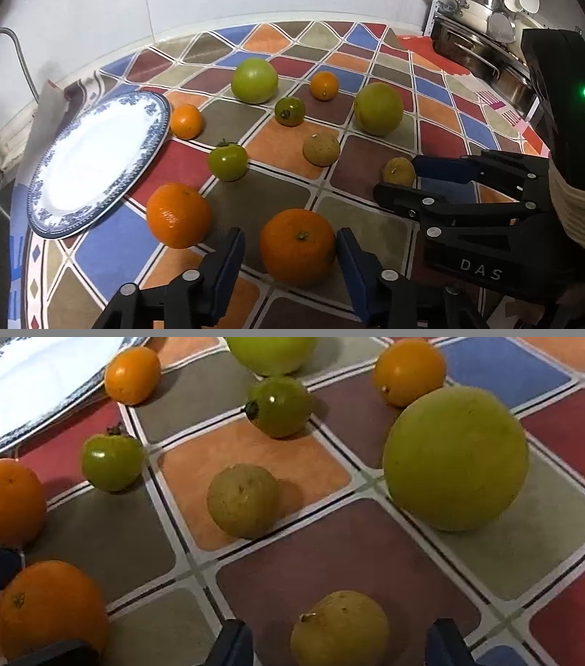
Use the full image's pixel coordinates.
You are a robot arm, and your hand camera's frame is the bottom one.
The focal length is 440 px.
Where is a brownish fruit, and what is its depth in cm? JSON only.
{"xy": [243, 499], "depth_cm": 14.9}
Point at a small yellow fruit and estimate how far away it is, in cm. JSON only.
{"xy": [340, 634], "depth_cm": 11.5}
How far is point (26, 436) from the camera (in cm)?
19.7
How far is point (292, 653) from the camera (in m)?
0.12
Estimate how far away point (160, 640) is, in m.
0.14
